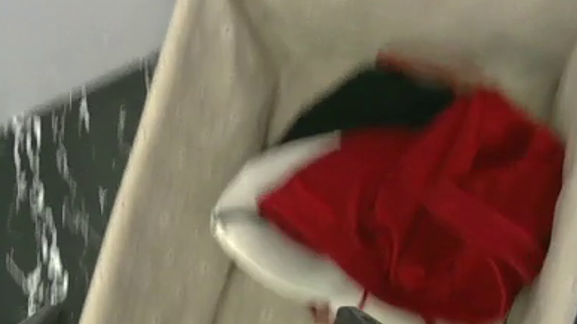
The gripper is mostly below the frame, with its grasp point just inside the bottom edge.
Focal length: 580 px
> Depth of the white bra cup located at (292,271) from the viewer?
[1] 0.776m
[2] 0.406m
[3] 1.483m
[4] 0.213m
2
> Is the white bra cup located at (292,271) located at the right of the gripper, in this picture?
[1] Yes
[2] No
1
